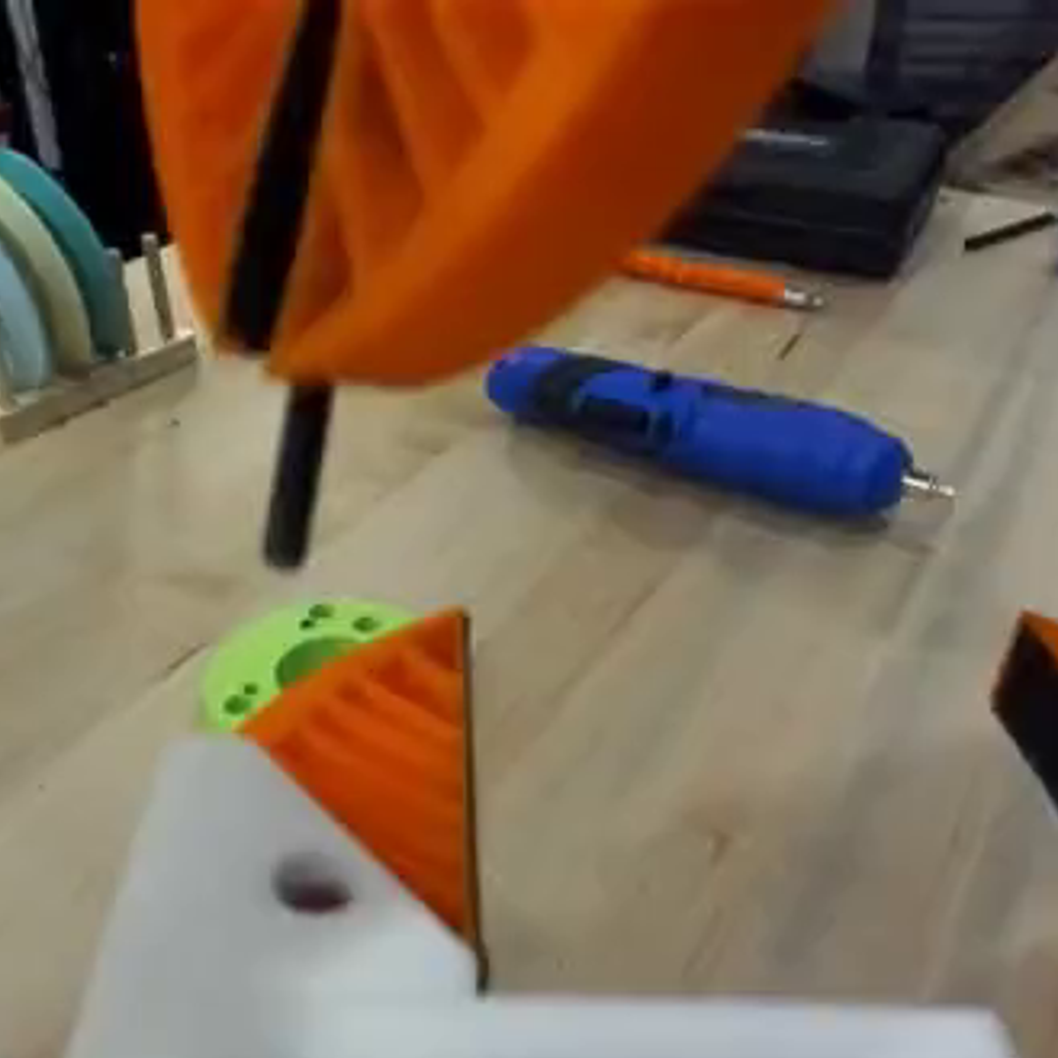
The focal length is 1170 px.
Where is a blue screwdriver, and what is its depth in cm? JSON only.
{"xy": [779, 448], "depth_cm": 51.3}
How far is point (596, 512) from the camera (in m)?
0.53
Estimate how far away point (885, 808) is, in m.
0.39
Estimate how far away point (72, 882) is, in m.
0.37
